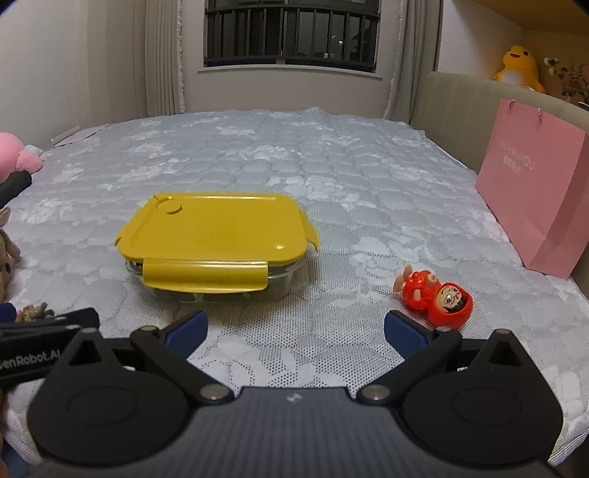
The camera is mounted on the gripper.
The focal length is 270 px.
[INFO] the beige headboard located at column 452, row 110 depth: 34.6 inches.
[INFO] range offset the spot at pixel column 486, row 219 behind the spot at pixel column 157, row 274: 9.8 inches.
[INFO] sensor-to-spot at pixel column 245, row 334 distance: 10.0 inches.
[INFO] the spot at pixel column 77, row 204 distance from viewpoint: 17.7 inches.
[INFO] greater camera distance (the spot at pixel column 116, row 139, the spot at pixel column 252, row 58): The spot at pixel column 252, row 58.
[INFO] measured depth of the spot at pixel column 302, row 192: 19.5 inches.
